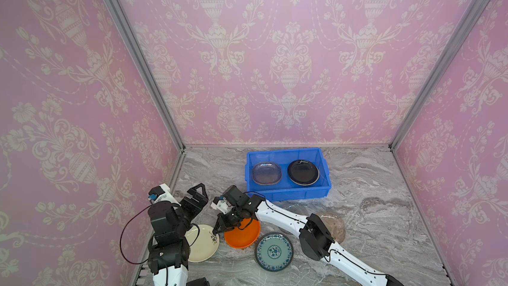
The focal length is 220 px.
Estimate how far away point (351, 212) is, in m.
0.98
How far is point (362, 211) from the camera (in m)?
0.98
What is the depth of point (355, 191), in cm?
104.8
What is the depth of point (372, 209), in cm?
98.9
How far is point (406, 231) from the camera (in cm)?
92.4
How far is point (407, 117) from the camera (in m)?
1.10
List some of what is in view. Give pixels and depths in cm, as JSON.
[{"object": "brown glass plate", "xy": [336, 226], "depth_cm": 93.5}, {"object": "pink glass plate", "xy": [267, 173], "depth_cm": 109.2}, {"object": "dark glossy round plate", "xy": [302, 173], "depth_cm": 108.1}, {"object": "teal patterned round plate", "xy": [274, 252], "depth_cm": 86.7}, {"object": "blue plastic bin", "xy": [280, 175], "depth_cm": 106.9}]
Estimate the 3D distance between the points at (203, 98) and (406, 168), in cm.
108.7
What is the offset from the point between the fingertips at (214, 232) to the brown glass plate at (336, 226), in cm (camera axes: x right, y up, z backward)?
50.9, 1.9, -2.2
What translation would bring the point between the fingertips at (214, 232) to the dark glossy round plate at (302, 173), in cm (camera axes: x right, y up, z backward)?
38.5, 24.1, -16.8
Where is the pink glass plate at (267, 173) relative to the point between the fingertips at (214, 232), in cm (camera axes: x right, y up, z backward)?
21.5, 24.0, -17.9
